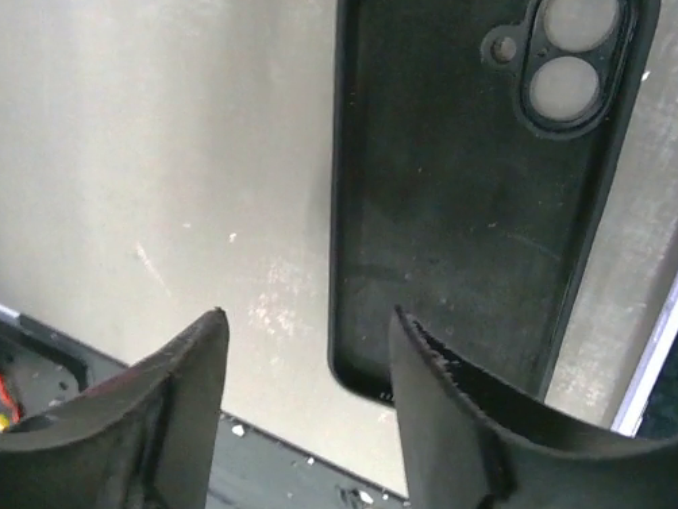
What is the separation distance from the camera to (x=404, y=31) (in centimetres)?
14.4

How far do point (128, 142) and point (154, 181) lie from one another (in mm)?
18

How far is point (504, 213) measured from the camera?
0.158 meters

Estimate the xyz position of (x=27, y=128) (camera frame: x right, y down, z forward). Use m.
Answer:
(-0.133, -0.054, 0.219)

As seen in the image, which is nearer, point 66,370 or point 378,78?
point 378,78

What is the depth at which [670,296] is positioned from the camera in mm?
146

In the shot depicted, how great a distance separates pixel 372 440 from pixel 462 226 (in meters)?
0.111

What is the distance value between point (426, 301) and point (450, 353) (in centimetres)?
7.3

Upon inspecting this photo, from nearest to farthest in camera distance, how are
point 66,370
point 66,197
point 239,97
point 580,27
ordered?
1. point 580,27
2. point 239,97
3. point 66,197
4. point 66,370

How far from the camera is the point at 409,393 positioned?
11.3 cm

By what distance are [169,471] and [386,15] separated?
4.83 inches

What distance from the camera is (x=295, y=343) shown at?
0.715 feet

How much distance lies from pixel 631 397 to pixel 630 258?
0.045 metres

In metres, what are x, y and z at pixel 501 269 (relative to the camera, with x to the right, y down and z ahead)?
(0.051, 0.005, 0.168)

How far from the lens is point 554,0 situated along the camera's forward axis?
12.9 cm

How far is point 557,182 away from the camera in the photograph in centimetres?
14.8

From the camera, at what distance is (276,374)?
0.231 metres

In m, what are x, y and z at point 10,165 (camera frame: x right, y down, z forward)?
(-0.150, -0.041, 0.235)

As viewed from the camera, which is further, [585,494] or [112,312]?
[112,312]

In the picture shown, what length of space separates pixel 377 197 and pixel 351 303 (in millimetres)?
44

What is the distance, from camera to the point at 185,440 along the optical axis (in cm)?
9.4

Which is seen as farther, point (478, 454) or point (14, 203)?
point (14, 203)

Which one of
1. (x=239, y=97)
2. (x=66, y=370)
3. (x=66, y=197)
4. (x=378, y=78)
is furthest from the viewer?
(x=66, y=370)
